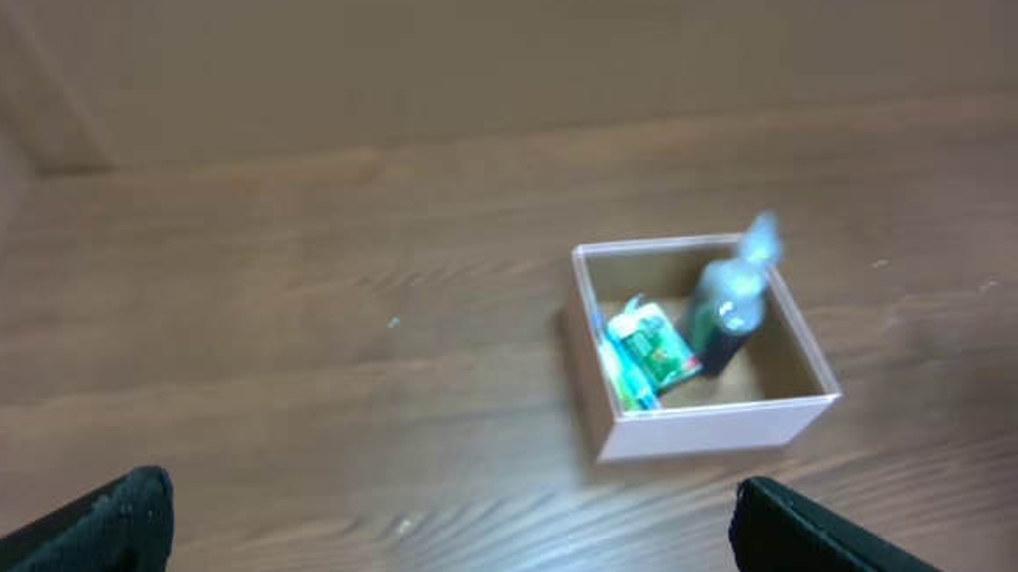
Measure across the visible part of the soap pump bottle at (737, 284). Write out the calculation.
Physical size ~ 16.3 cm
Opposite edges: (702, 366), (768, 213)
Size in pixels = sqrt((768 - 702)**2 + (366 - 213)**2) = 167 px
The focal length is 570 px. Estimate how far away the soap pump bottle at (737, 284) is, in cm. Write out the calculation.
Distance from the camera = focal length * physical size / size in pixels = 570 * 16.3 / 167 = 55.6 cm
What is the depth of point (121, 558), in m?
0.081
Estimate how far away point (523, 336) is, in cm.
63.4
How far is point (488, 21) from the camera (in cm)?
71.2
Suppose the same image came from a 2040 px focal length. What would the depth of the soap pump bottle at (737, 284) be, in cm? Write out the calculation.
Distance from the camera = focal length * physical size / size in pixels = 2040 * 16.3 / 167 = 199.1 cm
